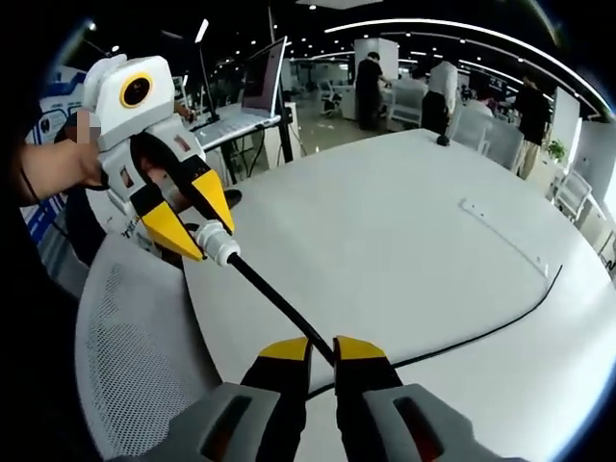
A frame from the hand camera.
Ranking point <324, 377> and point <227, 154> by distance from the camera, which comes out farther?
point <227, 154>
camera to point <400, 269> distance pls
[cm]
29.6 cm
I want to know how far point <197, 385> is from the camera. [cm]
18.0 cm
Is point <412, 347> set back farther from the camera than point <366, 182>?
no
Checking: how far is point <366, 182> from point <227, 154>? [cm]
130.3 cm
